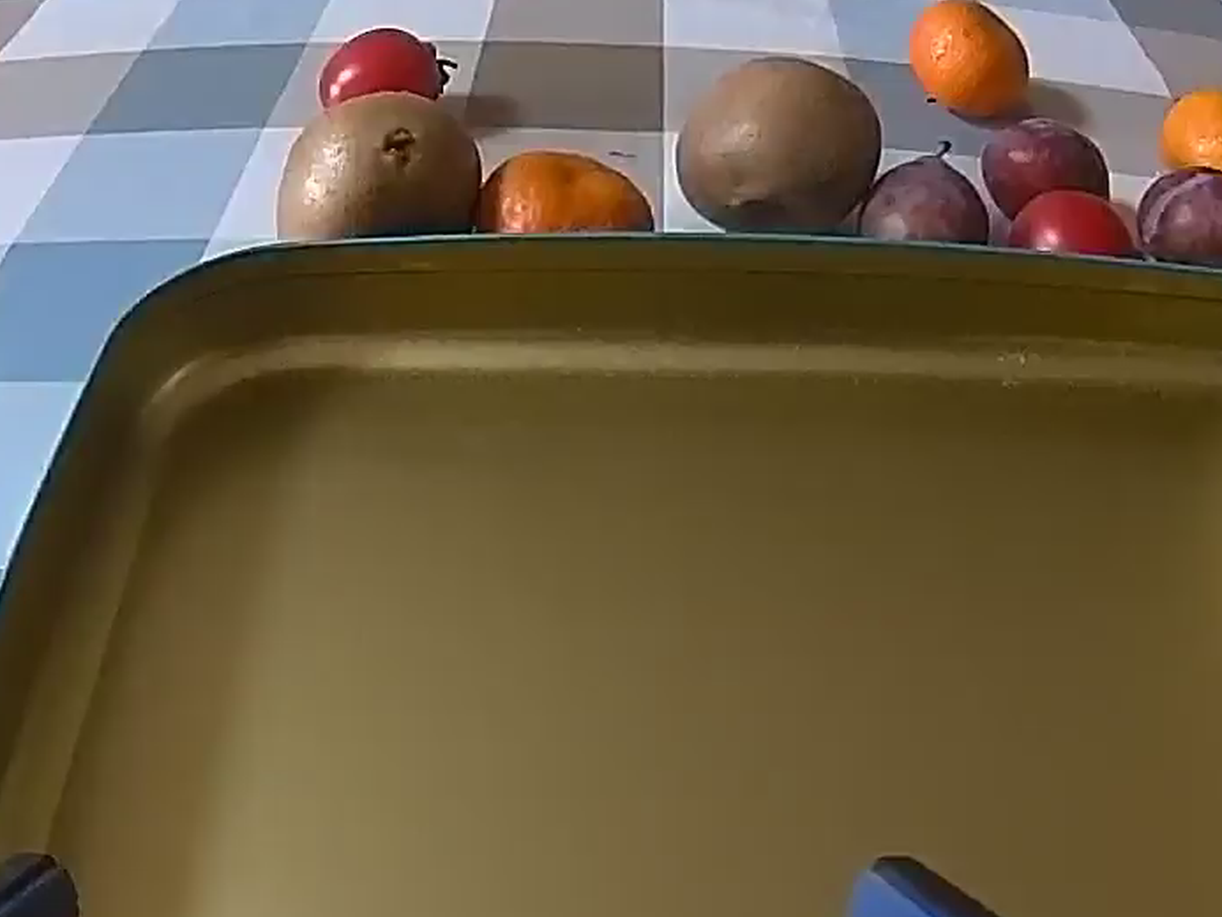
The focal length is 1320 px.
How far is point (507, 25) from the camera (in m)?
0.455
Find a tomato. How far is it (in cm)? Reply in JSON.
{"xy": [364, 55], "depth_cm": 38.4}
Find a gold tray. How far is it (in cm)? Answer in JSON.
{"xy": [481, 645], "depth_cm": 26.3}
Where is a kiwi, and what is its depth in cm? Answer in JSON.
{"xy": [776, 143], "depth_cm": 32.1}
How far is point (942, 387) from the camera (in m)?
0.305
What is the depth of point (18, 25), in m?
0.491
